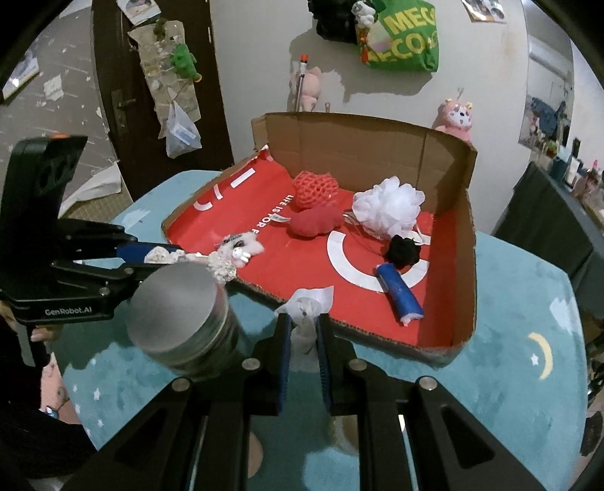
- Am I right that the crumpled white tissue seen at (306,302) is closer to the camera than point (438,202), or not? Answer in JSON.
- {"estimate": true}
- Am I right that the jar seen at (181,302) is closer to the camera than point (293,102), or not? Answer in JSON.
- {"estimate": true}
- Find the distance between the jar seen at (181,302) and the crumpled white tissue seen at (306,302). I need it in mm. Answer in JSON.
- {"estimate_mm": 67}
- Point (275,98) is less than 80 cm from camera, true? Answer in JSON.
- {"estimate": false}
